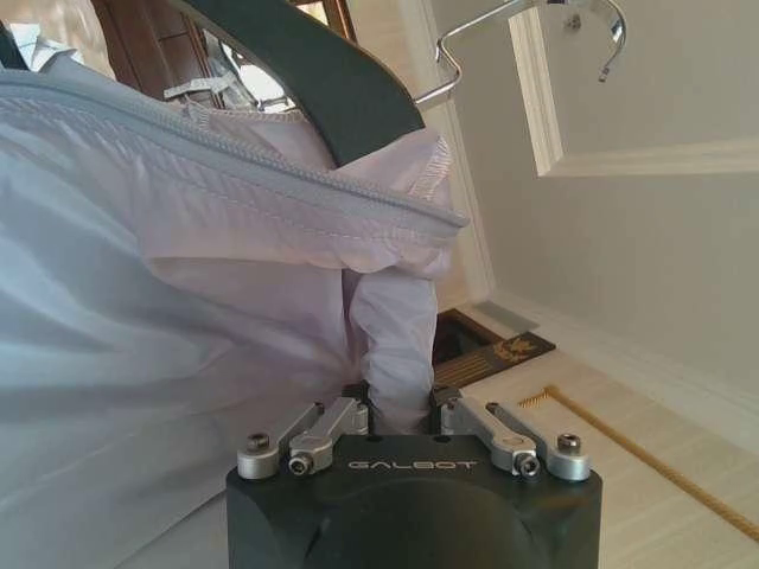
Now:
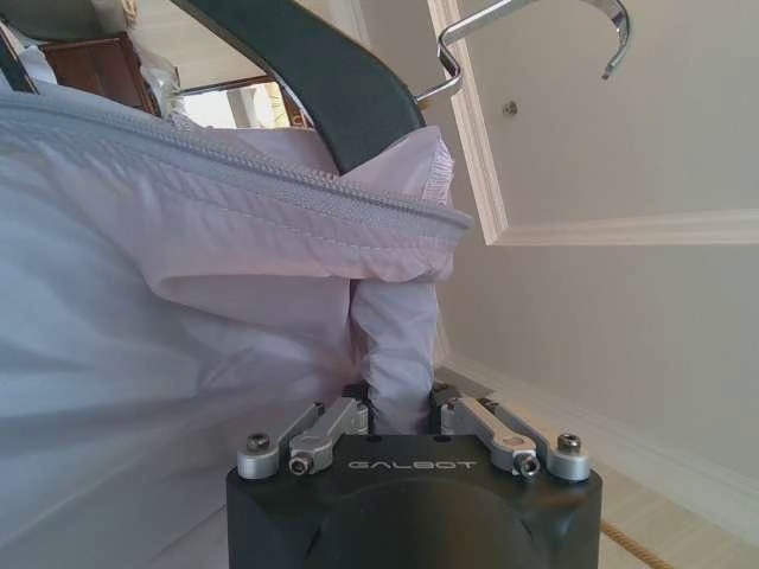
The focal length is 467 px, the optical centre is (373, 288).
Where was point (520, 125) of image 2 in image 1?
[582, 42]
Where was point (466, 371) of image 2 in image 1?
[511, 306]
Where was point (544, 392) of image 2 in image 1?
[591, 328]
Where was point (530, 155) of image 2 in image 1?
[592, 77]
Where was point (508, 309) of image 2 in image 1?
[558, 243]
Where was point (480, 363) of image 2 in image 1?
[526, 298]
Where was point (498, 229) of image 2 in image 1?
[552, 158]
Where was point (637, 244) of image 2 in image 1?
[705, 172]
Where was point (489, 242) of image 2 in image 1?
[541, 172]
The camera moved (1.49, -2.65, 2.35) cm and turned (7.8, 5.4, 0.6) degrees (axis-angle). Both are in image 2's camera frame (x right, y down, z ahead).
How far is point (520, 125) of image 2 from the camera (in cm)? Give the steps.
Same point in image 1: (582, 42)
Lens distortion: small
Corrected for the turn = (582, 42) rotated by (-7.8, -5.4, -0.6) degrees = (519, 123)
Shift in y = 123 − 125 = -2 px, too small to triangulate
Estimated depth ≈ 250.6 cm
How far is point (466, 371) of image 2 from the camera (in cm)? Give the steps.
Same point in image 1: (511, 306)
Lens distortion: small
Corrected for the turn = (511, 306) rotated by (-7.8, -5.4, -0.6) degrees = (466, 368)
Shift in y = 368 − 371 = -3 px, too small to triangulate
Estimated depth ≈ 358.1 cm
